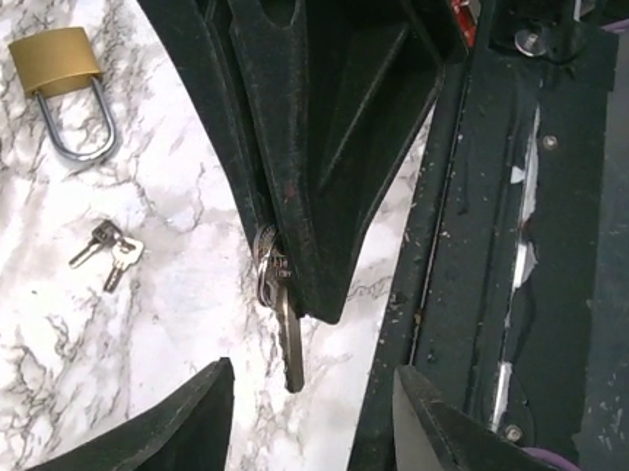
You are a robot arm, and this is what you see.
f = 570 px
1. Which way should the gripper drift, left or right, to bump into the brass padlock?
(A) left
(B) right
(A)
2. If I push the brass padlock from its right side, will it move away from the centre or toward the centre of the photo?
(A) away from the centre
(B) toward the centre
(A)
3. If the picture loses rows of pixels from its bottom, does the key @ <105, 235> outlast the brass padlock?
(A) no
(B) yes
(A)
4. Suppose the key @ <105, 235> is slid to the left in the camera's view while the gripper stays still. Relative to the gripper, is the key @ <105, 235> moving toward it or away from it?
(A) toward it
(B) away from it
(B)
